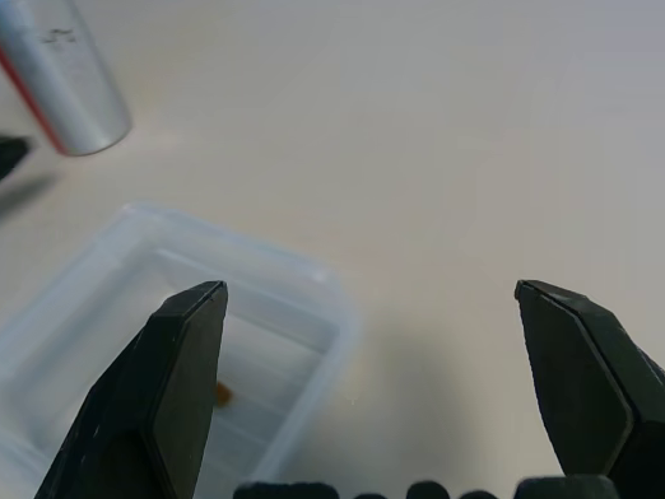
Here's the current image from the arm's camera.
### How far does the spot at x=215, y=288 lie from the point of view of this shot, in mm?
around 117 millimeters

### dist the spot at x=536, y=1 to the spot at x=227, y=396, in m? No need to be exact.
around 0.36 meters

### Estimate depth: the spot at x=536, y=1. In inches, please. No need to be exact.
around 15 inches

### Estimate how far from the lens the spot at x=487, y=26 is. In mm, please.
around 361 millimeters

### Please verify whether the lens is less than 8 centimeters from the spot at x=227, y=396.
no

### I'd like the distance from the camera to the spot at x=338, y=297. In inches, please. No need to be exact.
around 9 inches

